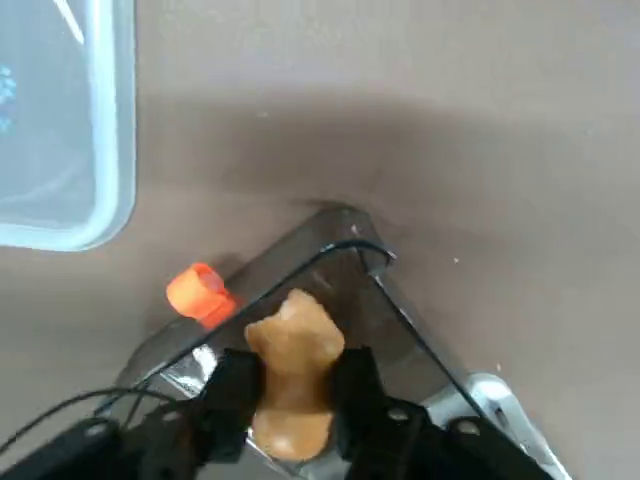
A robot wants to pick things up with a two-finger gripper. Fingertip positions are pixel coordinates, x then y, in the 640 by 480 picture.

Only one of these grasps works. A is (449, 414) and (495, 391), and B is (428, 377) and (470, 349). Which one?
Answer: B

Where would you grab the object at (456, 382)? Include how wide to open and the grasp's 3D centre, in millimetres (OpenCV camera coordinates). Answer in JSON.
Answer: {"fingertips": [[418, 371], [464, 339]], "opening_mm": 27, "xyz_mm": [55, 52, 180]}

